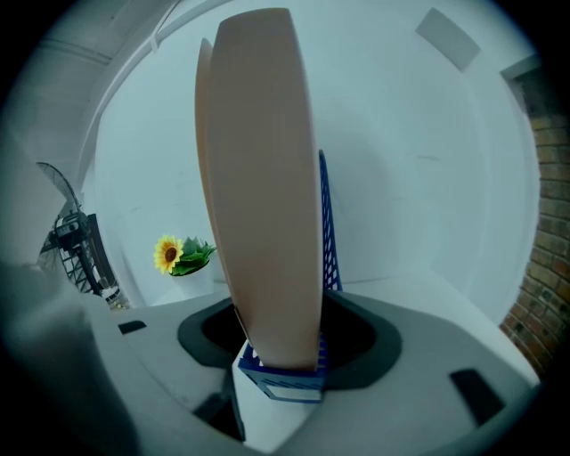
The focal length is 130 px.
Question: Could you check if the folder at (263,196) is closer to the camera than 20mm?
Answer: No

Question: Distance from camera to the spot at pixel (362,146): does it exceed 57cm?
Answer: No

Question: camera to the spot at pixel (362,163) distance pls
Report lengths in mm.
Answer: About 247mm

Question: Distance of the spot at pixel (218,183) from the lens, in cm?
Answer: About 4.8cm

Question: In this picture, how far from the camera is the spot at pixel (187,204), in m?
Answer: About 0.342m

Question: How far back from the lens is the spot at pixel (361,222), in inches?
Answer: About 10.8in

